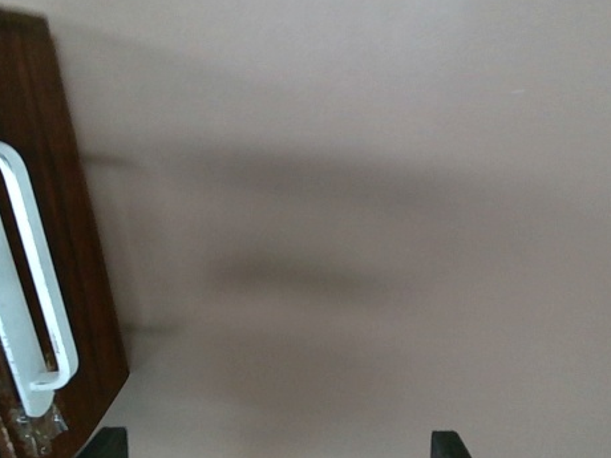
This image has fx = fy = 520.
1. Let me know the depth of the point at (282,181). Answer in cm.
The point at (282,181) is at a depth of 46.9cm.
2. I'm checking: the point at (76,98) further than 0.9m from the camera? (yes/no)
No
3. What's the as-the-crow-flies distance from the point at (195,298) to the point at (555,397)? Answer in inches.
The segment joining the point at (195,298) and the point at (555,397) has a length of 15.4in.
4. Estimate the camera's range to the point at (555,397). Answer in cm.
The point at (555,397) has a depth from the camera of 53.3cm.
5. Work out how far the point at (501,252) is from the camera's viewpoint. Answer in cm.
From the viewpoint of this photo, the point at (501,252) is 48.1cm away.
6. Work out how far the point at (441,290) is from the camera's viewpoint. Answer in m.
The camera is separated from the point at (441,290) by 0.497m.
